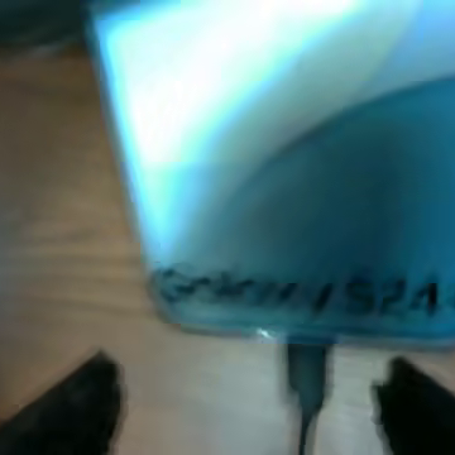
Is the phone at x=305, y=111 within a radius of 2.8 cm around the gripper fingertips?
no
